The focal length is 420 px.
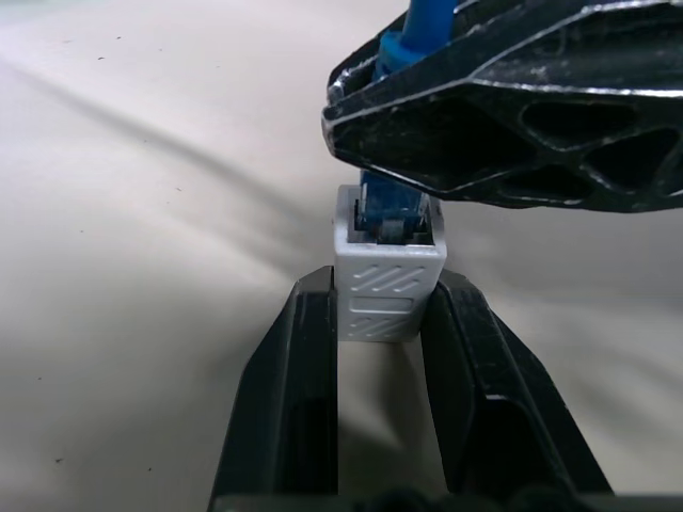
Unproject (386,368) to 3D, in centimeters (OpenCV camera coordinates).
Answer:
(1.0, 2.5, 9.6)

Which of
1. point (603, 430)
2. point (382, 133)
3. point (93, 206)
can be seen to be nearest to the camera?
point (382, 133)

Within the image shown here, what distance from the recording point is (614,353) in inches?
3.91

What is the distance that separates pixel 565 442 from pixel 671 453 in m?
0.049

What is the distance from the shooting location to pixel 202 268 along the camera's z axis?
11.0cm

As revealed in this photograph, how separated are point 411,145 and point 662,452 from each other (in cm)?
8.3

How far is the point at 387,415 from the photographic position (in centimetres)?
8.9

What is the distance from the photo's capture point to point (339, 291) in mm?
85

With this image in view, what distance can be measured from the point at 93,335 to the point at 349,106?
0.256 feet

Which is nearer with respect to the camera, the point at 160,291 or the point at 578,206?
the point at 578,206

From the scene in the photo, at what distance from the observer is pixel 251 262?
112 mm

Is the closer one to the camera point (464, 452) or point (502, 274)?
point (464, 452)

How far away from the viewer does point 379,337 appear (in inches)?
3.81

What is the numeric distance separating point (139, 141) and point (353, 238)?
10.1 centimetres

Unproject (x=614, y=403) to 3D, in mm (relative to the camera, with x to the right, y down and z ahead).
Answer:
(60, 33, 92)

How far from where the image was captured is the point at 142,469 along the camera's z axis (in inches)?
3.04

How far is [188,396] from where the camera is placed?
0.087 meters

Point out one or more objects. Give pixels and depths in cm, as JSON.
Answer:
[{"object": "white coupler", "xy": [390, 286], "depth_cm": 8.3}]
